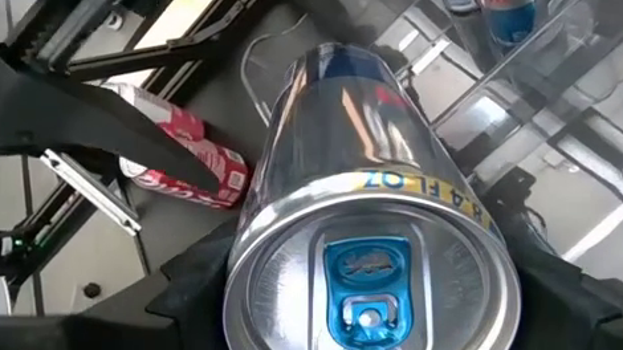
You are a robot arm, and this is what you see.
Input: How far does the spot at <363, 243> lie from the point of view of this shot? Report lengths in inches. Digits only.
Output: 3.1
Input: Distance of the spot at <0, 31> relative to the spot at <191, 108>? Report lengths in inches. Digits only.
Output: 142.9
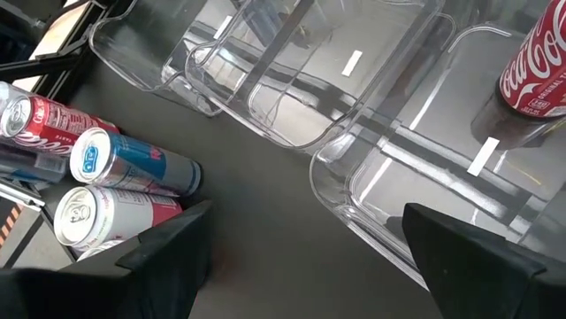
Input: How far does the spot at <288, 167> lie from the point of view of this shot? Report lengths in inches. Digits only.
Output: 13.2
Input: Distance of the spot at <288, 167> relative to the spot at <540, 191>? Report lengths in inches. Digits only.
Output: 9.3
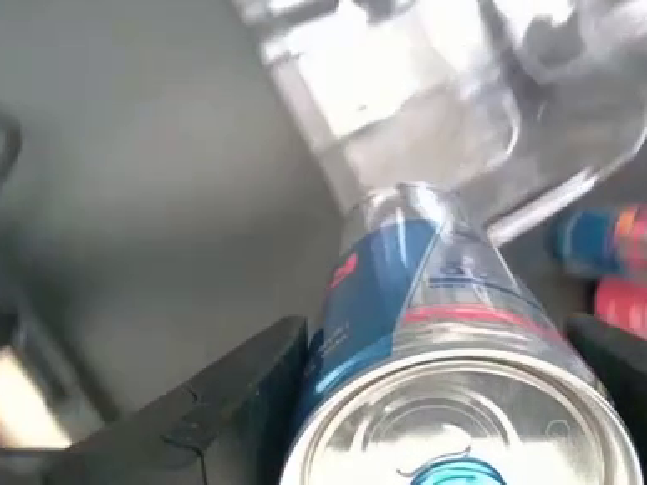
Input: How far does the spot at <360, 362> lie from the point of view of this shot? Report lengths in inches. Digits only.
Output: 2.9
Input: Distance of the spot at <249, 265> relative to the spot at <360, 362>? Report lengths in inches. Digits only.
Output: 10.6
